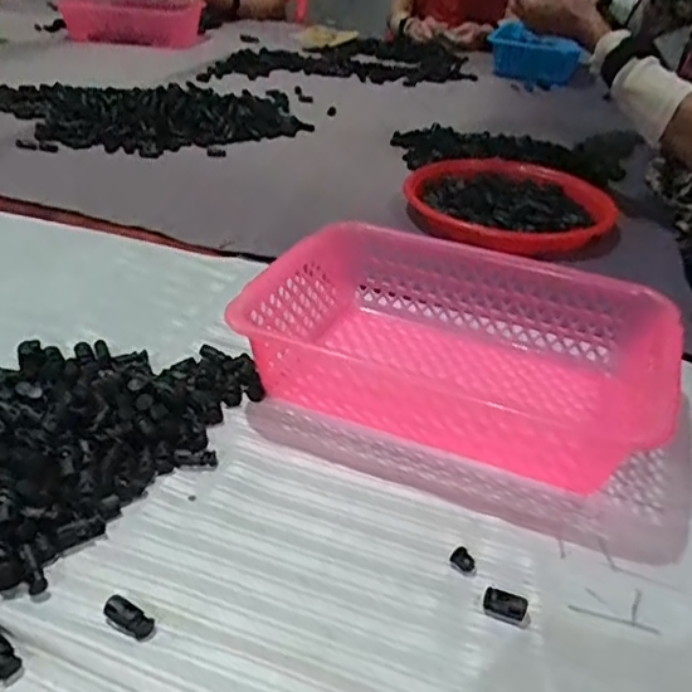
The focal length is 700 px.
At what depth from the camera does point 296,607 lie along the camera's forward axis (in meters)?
0.379

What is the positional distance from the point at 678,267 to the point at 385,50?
0.797 m

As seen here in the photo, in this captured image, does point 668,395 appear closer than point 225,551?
No

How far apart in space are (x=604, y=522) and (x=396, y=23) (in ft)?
3.964

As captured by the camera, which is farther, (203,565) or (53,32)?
(53,32)

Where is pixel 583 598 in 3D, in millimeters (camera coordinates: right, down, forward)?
(131, 140, 386)

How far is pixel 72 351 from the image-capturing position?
547 millimetres

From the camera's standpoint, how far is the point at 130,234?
2.399 ft

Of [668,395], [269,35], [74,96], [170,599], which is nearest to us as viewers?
[170,599]

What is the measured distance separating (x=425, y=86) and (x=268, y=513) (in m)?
0.822

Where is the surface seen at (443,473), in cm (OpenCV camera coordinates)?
(6.5, 8.5, 46.5)

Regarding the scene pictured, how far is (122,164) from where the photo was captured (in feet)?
3.003

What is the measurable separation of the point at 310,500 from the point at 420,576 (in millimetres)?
88

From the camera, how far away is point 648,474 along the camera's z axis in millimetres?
458

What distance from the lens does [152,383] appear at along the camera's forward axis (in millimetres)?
497

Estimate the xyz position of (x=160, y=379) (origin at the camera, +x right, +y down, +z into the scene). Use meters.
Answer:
(-0.135, 0.024, 0.506)

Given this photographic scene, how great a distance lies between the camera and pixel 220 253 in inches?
27.46

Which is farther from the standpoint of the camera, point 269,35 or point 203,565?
point 269,35

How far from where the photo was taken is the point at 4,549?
37.7 cm

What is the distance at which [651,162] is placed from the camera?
0.662 m

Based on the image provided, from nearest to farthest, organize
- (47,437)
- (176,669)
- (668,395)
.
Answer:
(176,669) < (47,437) < (668,395)

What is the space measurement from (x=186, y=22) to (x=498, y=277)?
1109 mm

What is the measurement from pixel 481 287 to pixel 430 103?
1.782 ft
